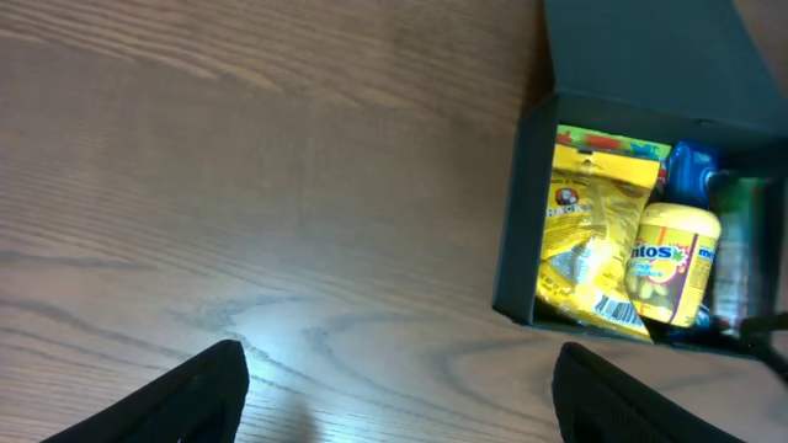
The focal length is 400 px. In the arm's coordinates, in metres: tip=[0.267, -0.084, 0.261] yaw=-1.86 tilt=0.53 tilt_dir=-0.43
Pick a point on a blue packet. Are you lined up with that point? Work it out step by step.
Blue packet: at (690, 166)
Going straight down, the gripper lands at: (371, 279)
Offset right in the image ≈ 0.280 m
Offset up in the image ≈ 0.103 m
Image right, in the arm's axes = (cos(yaw), sin(yaw)) = (cos(-1.86), sin(-1.86)) = (-0.285, -0.958)
Image up, in the arm's axes = (-sin(yaw), cos(yaw)) = (0.958, -0.285)
Move = offset right * image right + offset up * image up = 0.280 * (-0.285, -0.958) + 0.103 * (0.958, -0.285) = (0.019, -0.298) m
Target = tip + move = (0.267, -0.084) + (0.019, -0.298) = (0.286, -0.382) m
Length of the move = sqrt(0.019^2 + (-0.298)^2) = 0.299 m
Lined up (within 0.02 m)? 0.299 >= 0.02, so no
